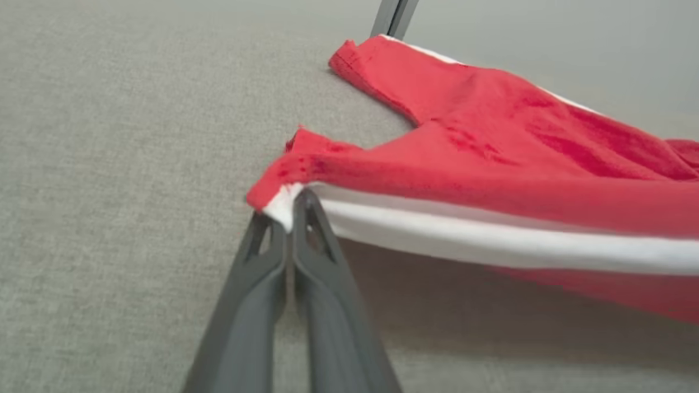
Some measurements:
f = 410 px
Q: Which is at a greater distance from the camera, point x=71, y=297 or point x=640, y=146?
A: point x=640, y=146
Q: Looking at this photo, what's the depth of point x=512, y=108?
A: Maybe 30.8 centimeters.
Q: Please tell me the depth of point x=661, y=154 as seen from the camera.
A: Depth: 30.0 centimeters.
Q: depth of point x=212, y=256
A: Its depth is about 16.7 centimeters.
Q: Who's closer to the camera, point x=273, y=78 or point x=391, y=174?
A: Point x=391, y=174 is nearer.
